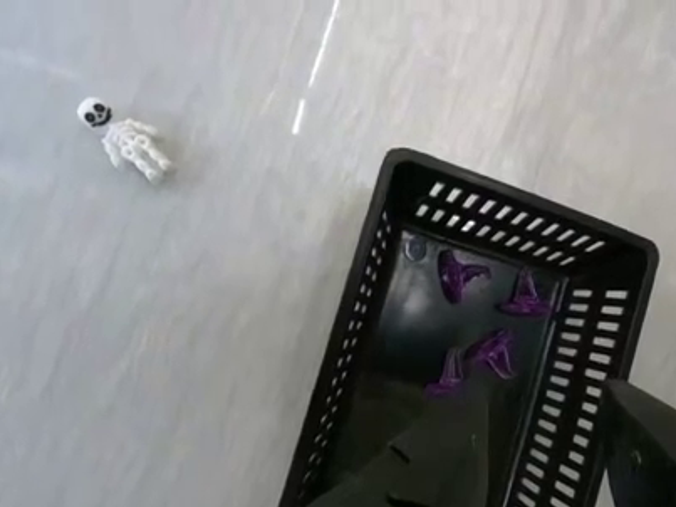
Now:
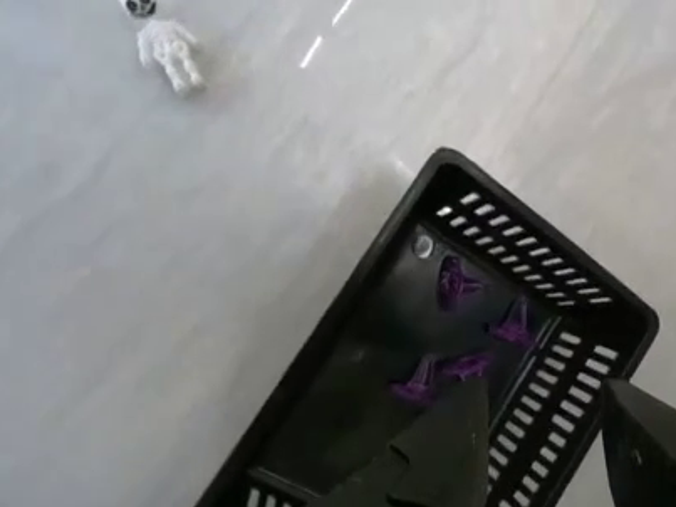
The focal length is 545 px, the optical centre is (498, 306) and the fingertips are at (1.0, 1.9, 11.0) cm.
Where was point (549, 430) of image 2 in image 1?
[583, 393]
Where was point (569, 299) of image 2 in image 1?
[568, 256]
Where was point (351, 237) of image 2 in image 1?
[346, 262]
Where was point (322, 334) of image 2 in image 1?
[332, 363]
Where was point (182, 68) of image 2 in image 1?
[150, 158]
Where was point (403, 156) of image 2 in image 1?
[368, 172]
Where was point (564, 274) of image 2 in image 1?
[552, 232]
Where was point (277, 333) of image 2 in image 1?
[305, 369]
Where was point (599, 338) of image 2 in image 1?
[607, 283]
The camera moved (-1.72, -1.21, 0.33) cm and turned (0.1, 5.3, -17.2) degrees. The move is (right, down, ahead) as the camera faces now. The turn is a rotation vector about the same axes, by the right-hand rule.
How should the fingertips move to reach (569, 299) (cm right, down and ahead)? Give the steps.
Match in image 1: (568, 256)
Lens distortion: small
Without the rotation = (568, 256) rotated by (-0.1, -5.3, 17.2) degrees = (529, 273)
Disparity in x = 529 − 569 = -40 px
Pixels from centre = 529 − 498 = 31 px
Depth = (focal length × move right − pixels from centre × move ahead) ÷ disparity = (545 × (-1.72) − 31 × 0.33) ÷ (-40) = (-937.4 − 10.23) ÷ (-40) = -947.63 ÷ (-40) = 23.7 cm
Right of the camera = (x − centre x) × depth ÷ focal length = (569 − 498) × 23.7 ÷ 545 = 3.1 cm
Down from the camera = (y − centre y) × depth ÷ focal length = (299 − 306) × 23.7 ÷ 545 = -0.3 cm
Offset = (right, down, depth) − fingertips = (3.1, -0.3, 23.7) − (1.0, 1.9, 11.0) = (2.1, -2.2, 12.7) cm
Between the fingers? no
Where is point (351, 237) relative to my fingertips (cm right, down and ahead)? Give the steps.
Match in image 1: (346, 262)
Lens distortion: small
Without the rotation = (346, 262) rotated by (-0.1, -5.3, 17.2) degrees = (311, 210)
Disparity in x = 311 − 351 = -40 px
Pixels from centre = 311 − 498 = -187 px
Depth = (focal length × move right − pixels from centre × move ahead) ÷ disparity = (545 × (-1.72) − (-187) × 0.33) ÷ (-40) = (-937.4 − (-61.71)) ÷ (-40) = -875.69 ÷ (-40) = 21.9 cm
Right of the camera = (x − centre x) × depth ÷ focal length = (351 − 498) × 21.9 ÷ 545 = -5.9 cm
Down from the camera = (y − centre y) × depth ÷ focal length = (237 − 306) × 21.9 ÷ 545 = -2.8 cm
Offset = (right, down, depth) − fingertips = (-5.9, -2.8, 21.9) − (1.0, 1.9, 11.0) = (-6.9, -4.7, 10.9) cm
Between the fingers? no
